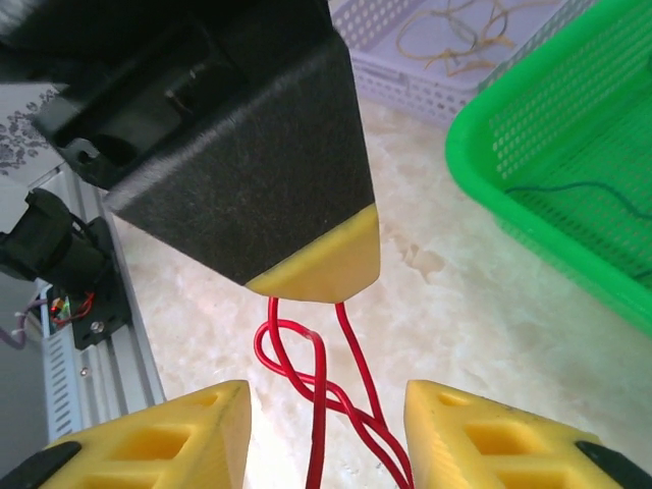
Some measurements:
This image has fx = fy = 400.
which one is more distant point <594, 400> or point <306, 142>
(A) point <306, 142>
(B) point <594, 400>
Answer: B
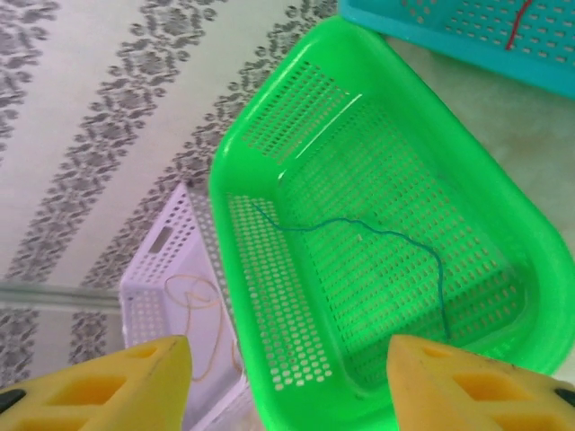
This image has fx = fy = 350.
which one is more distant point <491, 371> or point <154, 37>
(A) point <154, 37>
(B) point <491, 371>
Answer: A
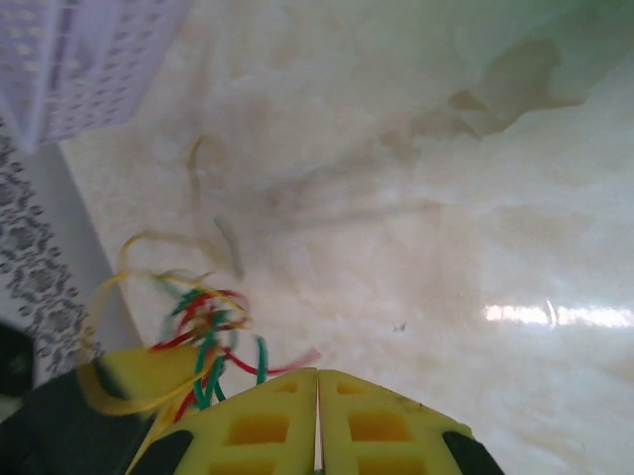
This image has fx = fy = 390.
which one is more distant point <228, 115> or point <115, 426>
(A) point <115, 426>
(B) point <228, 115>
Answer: B
